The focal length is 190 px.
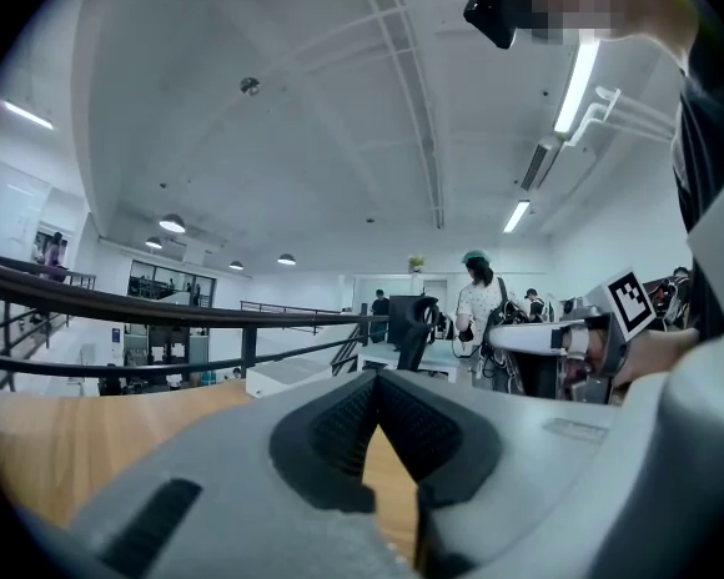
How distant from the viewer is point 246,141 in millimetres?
2386

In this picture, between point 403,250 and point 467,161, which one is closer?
point 467,161

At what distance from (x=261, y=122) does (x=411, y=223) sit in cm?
414.5

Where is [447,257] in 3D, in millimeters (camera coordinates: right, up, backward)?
(2281, 844, -4689)

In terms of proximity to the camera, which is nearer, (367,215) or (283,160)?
(283,160)

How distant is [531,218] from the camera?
3.25m

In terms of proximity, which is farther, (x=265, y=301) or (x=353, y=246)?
(x=265, y=301)

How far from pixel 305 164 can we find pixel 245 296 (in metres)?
5.51

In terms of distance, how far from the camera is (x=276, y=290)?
20.465ft

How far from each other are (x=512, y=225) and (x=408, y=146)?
2.60 metres

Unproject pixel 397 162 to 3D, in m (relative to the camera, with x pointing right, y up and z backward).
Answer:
(0.600, 2.218, -2.855)

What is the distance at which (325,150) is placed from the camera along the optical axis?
269.6 centimetres

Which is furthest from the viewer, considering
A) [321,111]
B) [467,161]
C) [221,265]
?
[221,265]

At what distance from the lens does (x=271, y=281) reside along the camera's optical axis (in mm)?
6302

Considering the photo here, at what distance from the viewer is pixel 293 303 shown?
605.5 centimetres

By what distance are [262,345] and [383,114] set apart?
23.245ft

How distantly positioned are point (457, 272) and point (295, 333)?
507.3 centimetres

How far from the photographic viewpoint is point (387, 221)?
16.042 feet

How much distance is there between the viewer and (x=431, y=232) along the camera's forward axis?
4857 millimetres

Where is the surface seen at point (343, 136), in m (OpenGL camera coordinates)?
(-0.316, 2.371, -2.419)

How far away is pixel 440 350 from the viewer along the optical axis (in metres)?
1.64

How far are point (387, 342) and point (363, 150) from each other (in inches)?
117.31

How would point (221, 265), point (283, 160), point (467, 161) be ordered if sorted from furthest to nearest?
point (221, 265) → point (283, 160) → point (467, 161)
